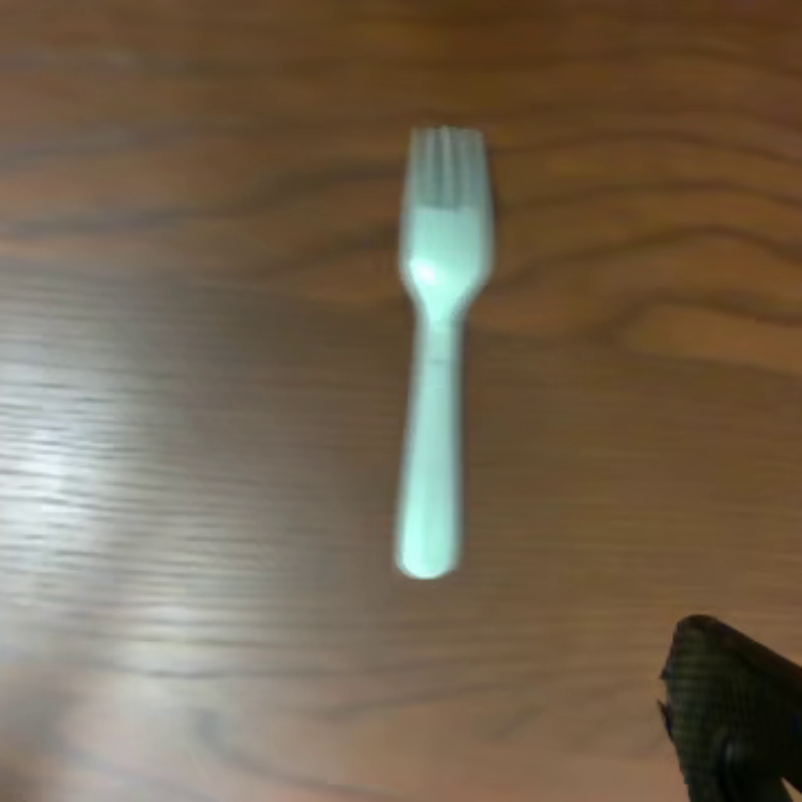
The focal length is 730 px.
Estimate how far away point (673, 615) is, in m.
0.287
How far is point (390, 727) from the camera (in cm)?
30.7
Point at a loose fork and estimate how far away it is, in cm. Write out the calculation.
Pixel: (435, 335)
Edge pixels: (442, 576), (448, 128)
Span in pixels = √((448 - 442)² + (576 - 128)²) = 448 px
True span ≈ 15.8 cm
Depth = focal length · true span / span in pixels = 730 · 15.8 / 448 = 25.7 cm
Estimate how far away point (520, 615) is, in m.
0.287
